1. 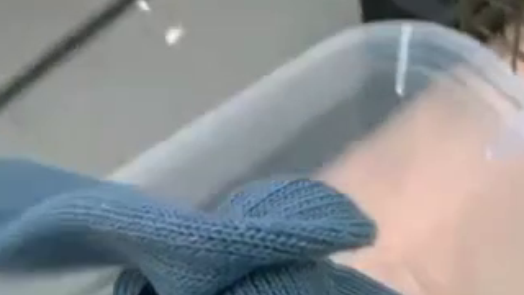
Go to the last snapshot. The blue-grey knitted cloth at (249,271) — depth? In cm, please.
7.6 cm.
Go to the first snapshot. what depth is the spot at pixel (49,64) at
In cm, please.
156.6 cm.
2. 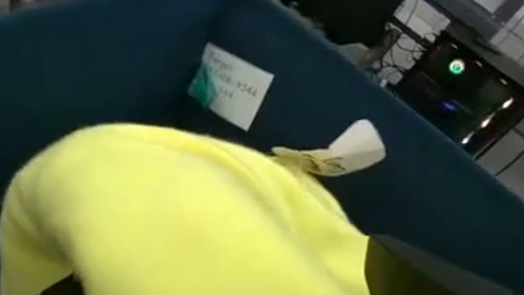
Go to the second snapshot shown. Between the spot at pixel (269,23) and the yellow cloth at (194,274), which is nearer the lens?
The yellow cloth at (194,274).
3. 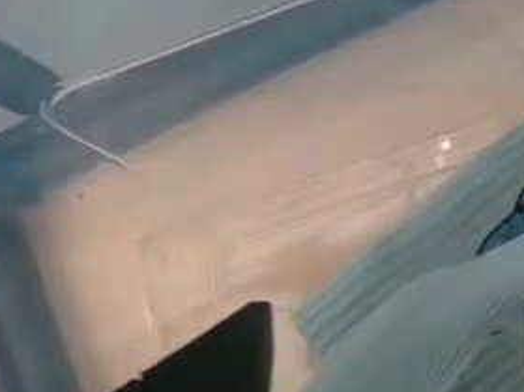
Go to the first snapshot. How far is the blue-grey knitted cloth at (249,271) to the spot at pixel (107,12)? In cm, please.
166.6 cm.
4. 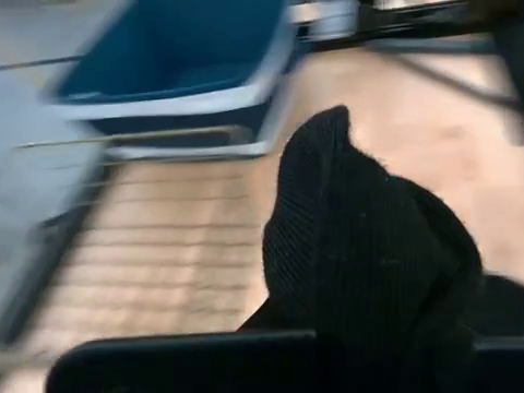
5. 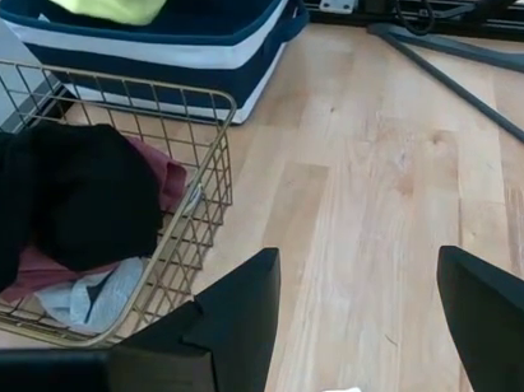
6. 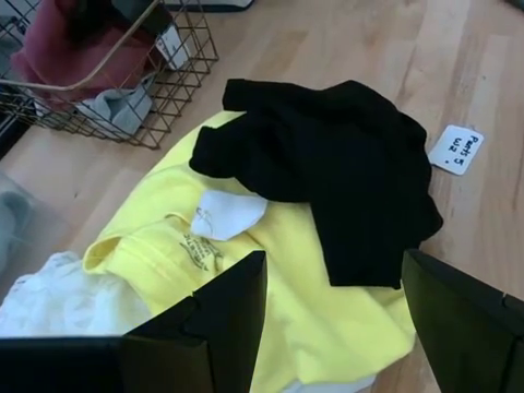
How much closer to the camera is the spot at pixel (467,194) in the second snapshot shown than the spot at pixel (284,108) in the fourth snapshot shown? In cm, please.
27.7 cm.
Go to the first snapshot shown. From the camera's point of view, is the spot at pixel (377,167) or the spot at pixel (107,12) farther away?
The spot at pixel (107,12).
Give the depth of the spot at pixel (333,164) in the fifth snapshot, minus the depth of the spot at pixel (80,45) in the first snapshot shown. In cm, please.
-112.1 cm.
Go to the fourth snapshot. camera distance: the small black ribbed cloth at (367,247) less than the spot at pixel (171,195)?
Yes.
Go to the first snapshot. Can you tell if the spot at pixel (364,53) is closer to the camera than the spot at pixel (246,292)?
No.
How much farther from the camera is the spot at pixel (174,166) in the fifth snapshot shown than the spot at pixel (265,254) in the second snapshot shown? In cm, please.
33.5 cm.
